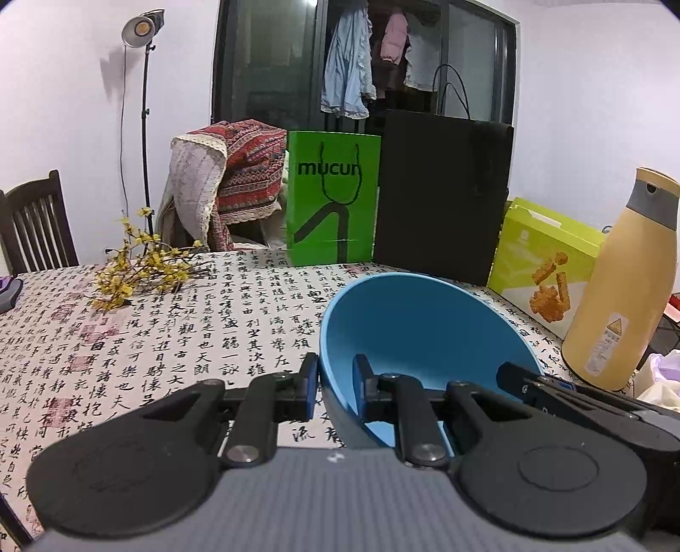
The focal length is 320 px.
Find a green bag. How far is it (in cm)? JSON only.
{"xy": [334, 167], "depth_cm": 59.7}
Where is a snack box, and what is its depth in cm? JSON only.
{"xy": [546, 254], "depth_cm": 47.8}
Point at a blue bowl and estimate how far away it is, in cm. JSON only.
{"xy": [419, 326], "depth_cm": 23.8}
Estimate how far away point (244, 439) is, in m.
0.07
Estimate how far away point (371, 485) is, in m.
0.05
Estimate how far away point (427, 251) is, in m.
0.66
